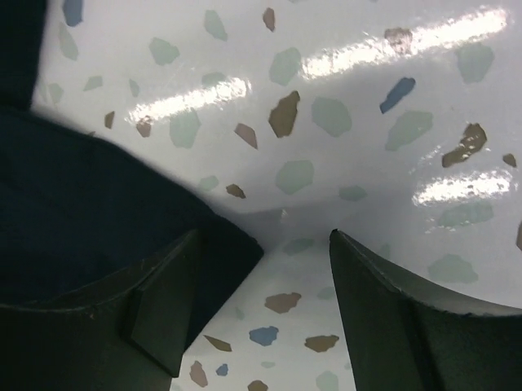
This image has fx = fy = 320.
Q: Work out how far left or right the navy cloth at (86, 211) is from the claw. Use a full sentence.
A: Relative to the jaws, the side-to-side position of the navy cloth at (86, 211) is 101 mm to the left.
Q: Tell me the along-axis distance from the gripper's tips to the navy cloth at (86, 211). Use a full sentence.
A: Measured along the approach axis, the fingertips are short of the navy cloth at (86, 211) by 28 mm.
